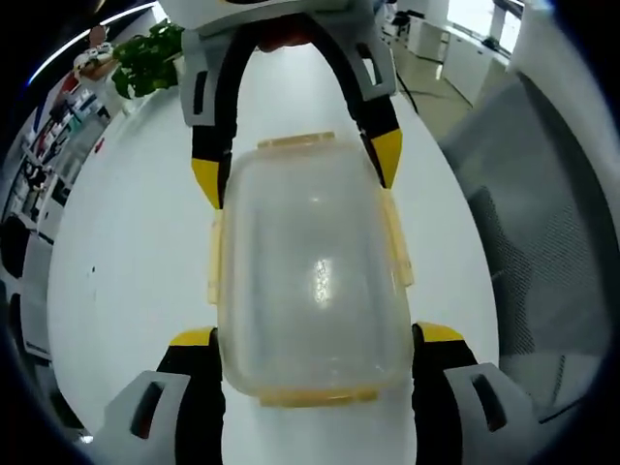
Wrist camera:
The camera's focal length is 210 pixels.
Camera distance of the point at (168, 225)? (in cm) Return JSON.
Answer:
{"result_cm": 21.7}
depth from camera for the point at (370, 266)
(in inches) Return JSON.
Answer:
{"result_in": 6.8}
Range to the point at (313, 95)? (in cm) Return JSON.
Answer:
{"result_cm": 29.9}
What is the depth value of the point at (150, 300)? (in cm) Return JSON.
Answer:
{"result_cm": 17.8}
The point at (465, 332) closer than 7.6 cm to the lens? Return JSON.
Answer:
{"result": false}
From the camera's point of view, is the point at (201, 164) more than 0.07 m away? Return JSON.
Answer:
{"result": true}
